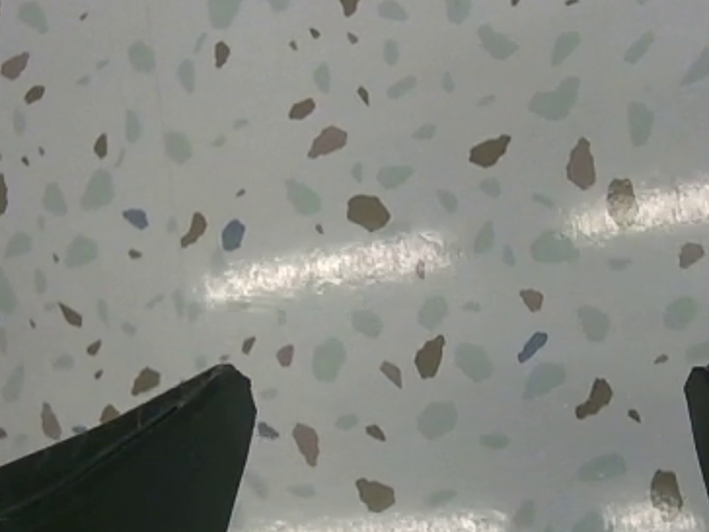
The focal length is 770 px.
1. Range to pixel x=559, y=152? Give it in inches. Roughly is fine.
12 in
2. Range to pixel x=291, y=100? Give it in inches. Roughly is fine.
14 in
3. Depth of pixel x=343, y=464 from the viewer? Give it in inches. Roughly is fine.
14 in
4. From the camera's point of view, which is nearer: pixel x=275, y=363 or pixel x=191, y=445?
pixel x=191, y=445
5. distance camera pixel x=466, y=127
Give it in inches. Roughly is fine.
13 in
